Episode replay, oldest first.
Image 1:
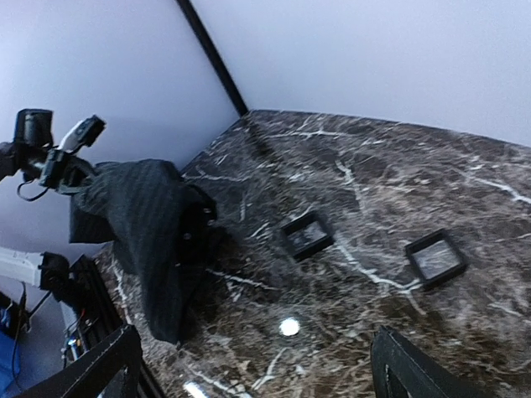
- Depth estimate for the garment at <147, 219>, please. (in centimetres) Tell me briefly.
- Somewhere near 35.2 cm.
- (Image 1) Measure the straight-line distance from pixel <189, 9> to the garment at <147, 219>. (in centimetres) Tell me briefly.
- Close to 74.5 cm.
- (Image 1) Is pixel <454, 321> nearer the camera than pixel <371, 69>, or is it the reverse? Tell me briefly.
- That would be pixel <454, 321>.
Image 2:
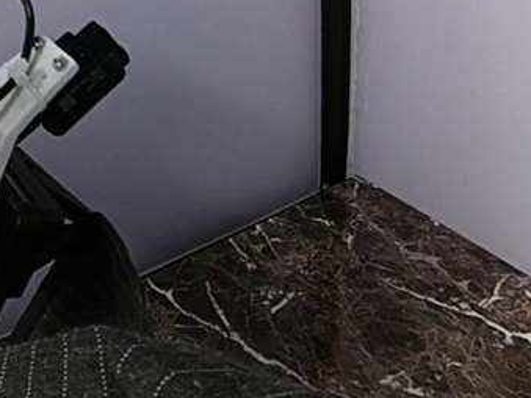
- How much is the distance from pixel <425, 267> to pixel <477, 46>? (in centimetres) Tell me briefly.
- 26.2 cm
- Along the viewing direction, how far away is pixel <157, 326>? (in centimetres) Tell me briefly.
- It's roughly 55.5 cm from the lens.
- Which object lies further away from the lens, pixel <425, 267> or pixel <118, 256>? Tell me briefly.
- Probably pixel <425, 267>.
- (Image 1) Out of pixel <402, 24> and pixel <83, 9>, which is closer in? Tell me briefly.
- The nearer one is pixel <402, 24>.
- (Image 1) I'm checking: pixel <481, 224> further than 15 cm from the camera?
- yes
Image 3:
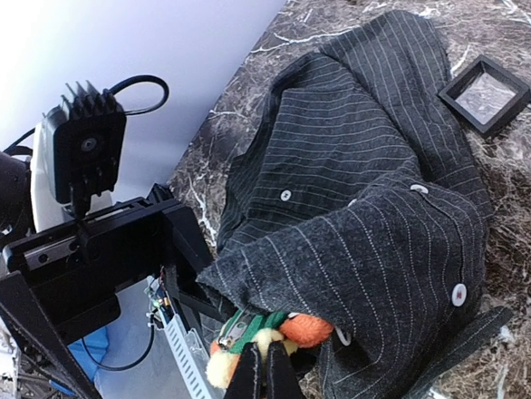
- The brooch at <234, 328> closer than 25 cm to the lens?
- yes
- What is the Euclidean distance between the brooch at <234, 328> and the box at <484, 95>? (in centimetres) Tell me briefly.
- ~30.3 cm
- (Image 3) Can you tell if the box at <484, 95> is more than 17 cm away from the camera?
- yes
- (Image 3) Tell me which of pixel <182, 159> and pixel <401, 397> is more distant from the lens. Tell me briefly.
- Pixel <182, 159> is the farther one.
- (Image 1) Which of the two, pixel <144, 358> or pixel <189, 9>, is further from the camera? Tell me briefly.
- pixel <189, 9>
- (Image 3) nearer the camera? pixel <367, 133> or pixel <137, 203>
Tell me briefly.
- Pixel <137, 203> is in front.
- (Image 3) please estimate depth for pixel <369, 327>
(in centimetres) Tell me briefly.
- It's 10.3 cm away.
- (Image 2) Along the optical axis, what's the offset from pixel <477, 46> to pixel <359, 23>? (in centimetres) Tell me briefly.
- 13.0 cm, approximately.
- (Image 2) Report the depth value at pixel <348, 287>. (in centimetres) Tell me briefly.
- About 59.9 cm.
